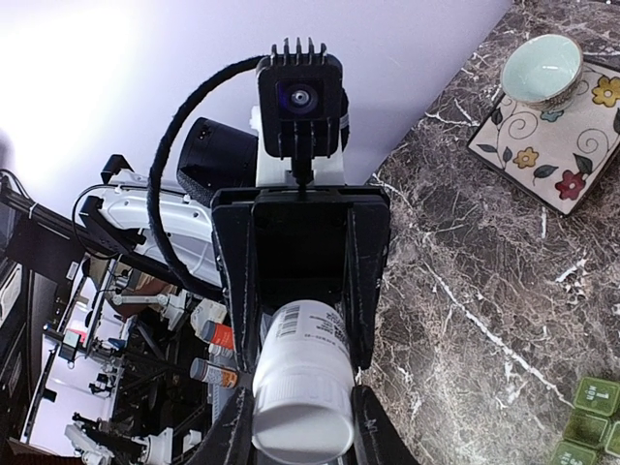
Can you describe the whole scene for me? A wrist camera looks past a black gripper, which has a small camera mounted on it and a bottle between its jaws. On the right is a brown-grey marbled surface with a flower-patterned square plate, a small bowl and some green square containers. On the left, beyond a pale wall, is a cluttered workspace with robot arms, cables and more bottles.
Let me know whether the spot at pixel (165,379) is farther from the camera than 100cm. Return a boolean. true
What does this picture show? A black robotic gripper holds a bottle above a marbled surface, with a small bowl on a floral plate off to the right.
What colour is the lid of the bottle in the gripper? White.
What's the range from the camera to the spot at pixel (427,202) in cm? 48.7cm
Say which is nearer to the lens: the patterned plate at (552,145) or the spot at pixel (268,184). the spot at pixel (268,184)
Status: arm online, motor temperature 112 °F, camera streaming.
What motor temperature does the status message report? The motor temperature is reported as 112 °F.
What's the camera's distance to the spot at pixel (444,162) in cm? 49.0cm
